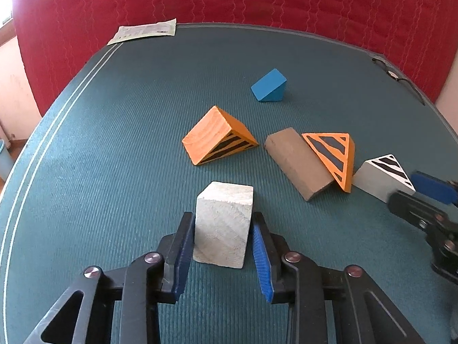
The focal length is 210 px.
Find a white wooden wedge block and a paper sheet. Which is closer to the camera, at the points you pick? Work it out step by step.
White wooden wedge block: at (224, 225), depth ≈ 10.9 cm
Paper sheet: at (144, 30), depth ≈ 36.0 cm
Comparison: 10.9 < 36.0
Closer: white wooden wedge block
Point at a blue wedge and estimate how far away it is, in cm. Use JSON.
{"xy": [269, 90], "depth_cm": 20.9}
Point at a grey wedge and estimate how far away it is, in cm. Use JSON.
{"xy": [296, 163], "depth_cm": 14.9}
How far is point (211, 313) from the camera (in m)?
0.10
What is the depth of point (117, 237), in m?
0.12
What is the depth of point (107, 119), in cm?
18.9
